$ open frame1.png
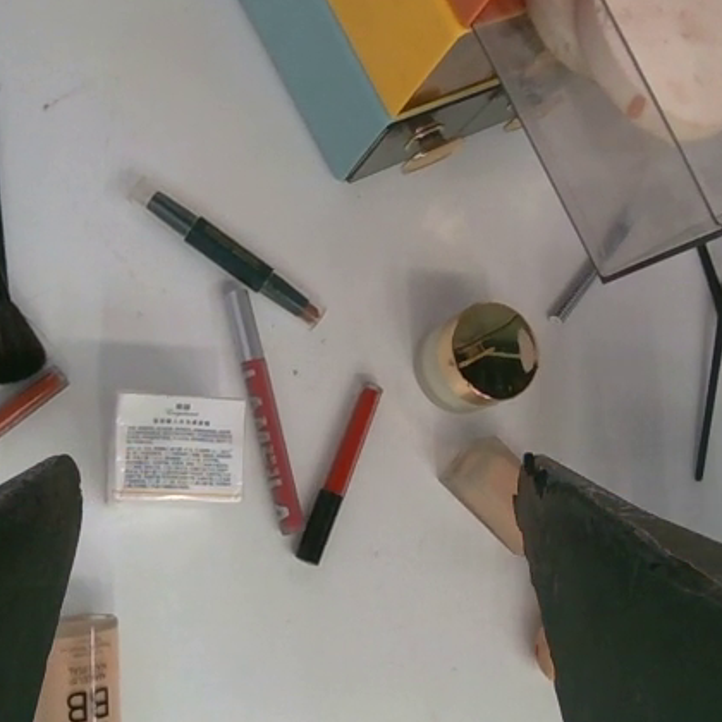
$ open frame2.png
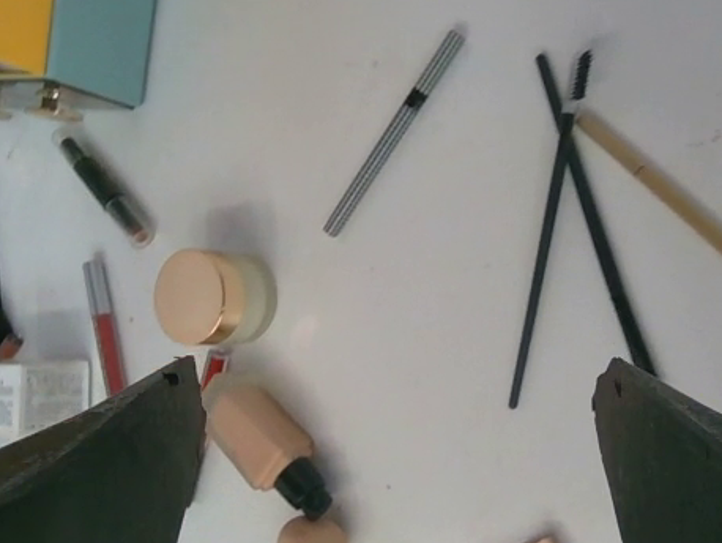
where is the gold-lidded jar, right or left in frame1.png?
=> right
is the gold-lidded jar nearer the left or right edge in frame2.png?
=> left
